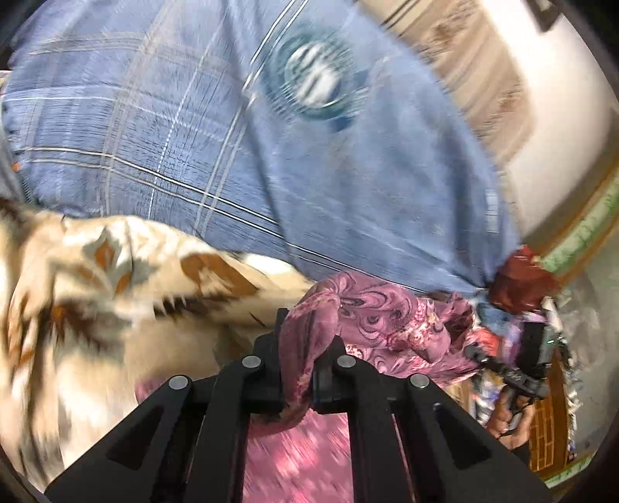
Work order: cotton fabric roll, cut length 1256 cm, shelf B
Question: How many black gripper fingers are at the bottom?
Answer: There are two black gripper fingers.

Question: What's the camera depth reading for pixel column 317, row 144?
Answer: about 31.4 centimetres

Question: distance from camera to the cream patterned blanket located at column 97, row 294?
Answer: about 16.8 centimetres

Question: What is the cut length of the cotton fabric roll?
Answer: The cut length is 1256 cm.

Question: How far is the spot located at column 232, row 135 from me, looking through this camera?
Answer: about 27.3 centimetres

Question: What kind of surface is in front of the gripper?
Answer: The gripper is over a spread of fabrics, including a cream leaf-patterned cloth and blue denim.

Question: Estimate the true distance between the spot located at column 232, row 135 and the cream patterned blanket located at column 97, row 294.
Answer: about 24.5 centimetres

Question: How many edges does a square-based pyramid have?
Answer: A square-based pyramid has eight edges.

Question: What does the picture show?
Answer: A black gripper holds a pinkish-purple patterned cloth near blue denim and a cream leaf-patterned fabric, with a hand holding another black device at the right.

